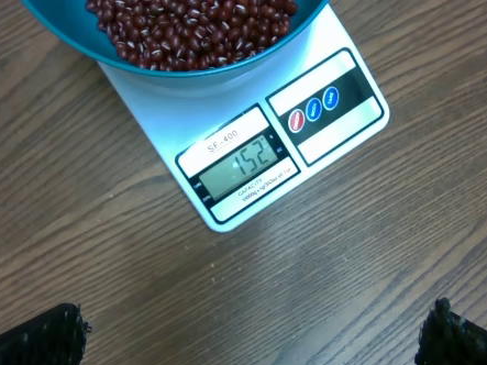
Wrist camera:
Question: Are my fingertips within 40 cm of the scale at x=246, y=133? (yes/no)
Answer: yes

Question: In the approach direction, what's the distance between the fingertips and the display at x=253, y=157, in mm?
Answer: 164 mm

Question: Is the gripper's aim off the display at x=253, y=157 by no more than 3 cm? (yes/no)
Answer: yes

